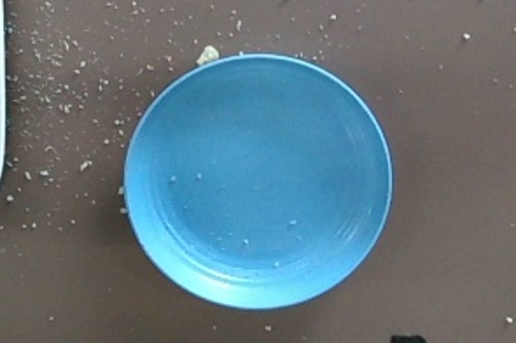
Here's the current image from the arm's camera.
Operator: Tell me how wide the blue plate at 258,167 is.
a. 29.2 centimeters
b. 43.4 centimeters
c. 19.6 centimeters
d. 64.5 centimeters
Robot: c.
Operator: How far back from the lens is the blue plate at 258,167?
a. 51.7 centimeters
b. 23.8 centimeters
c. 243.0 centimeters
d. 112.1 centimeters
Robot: a.
